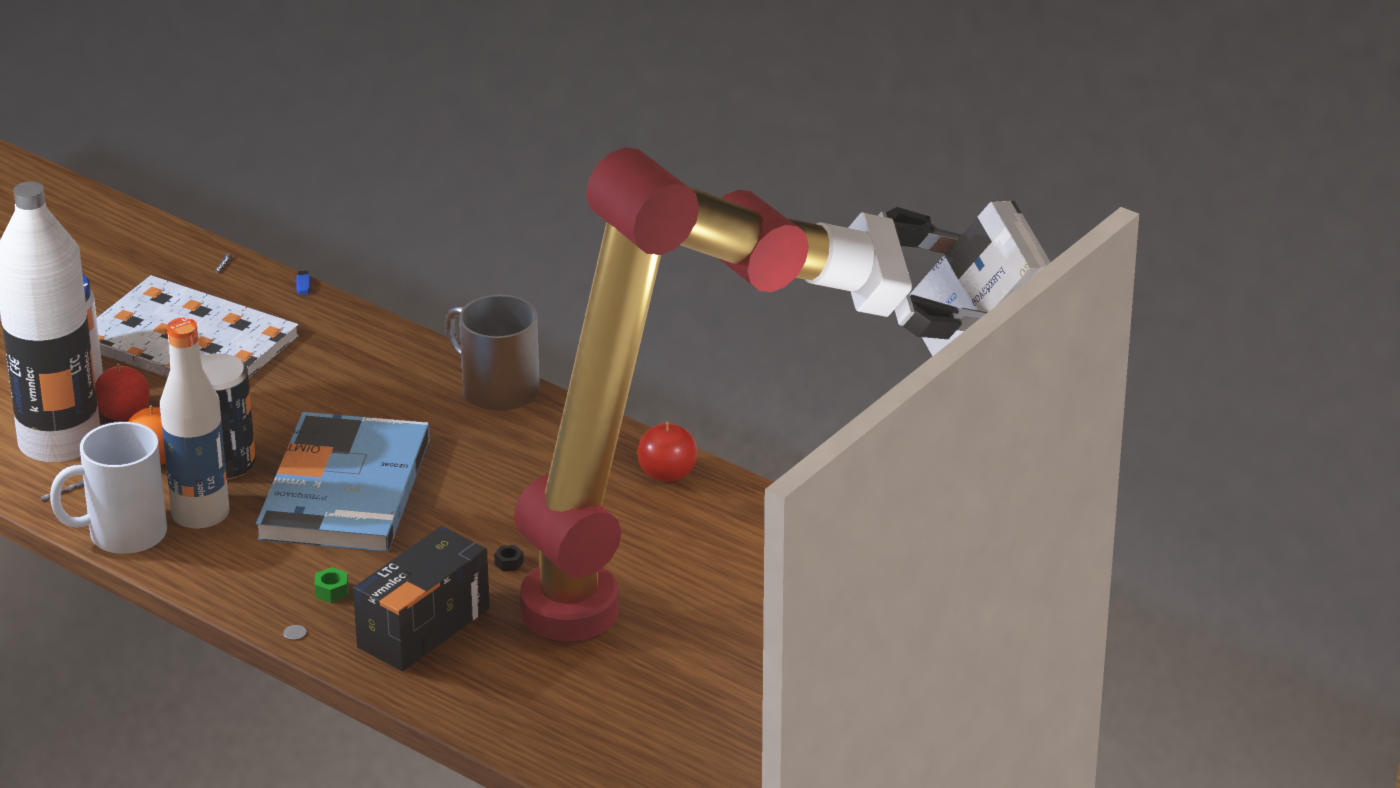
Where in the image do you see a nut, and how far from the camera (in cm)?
(508, 558), 373.7 cm

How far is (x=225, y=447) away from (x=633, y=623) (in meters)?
0.492

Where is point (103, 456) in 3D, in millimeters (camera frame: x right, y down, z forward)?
(-611, 64, 3781)

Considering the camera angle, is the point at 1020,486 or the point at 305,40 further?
the point at 305,40

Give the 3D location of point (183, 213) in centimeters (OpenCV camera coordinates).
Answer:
(-82.1, -28.7, 587.2)

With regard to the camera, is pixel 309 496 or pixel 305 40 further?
pixel 305 40

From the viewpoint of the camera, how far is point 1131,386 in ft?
17.947

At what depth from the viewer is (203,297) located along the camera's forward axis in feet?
13.550

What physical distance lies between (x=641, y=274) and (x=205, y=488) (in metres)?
0.581

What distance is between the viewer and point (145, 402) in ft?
12.944

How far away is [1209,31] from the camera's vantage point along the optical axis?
634.8 cm

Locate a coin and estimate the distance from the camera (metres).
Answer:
(294, 632), 3.658 metres

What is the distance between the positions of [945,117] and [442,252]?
35.72 inches

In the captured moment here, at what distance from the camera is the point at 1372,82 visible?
620.4 cm

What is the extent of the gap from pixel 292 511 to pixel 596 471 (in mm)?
391

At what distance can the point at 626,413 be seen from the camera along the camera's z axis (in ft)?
17.769

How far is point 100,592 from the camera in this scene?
506.9 cm

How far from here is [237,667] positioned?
4.934m

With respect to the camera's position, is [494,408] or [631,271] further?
[494,408]
